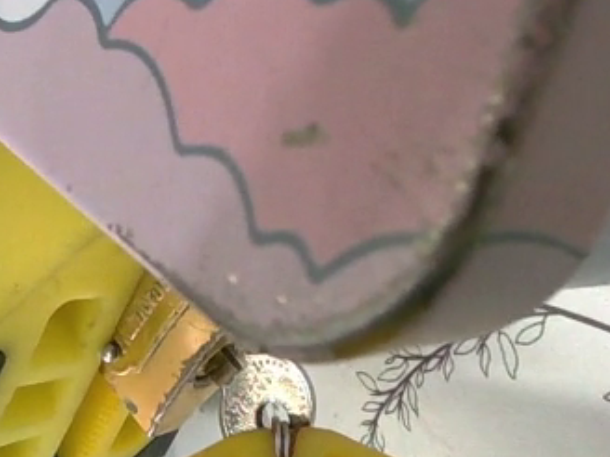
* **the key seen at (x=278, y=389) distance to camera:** 14.8 centimeters.
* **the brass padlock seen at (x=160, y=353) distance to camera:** 10.5 centimeters.
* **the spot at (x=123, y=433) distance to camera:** 12.0 centimeters.
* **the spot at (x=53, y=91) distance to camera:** 6.5 centimeters.
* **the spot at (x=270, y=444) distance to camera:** 8.6 centimeters.
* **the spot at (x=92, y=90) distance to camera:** 6.1 centimeters.
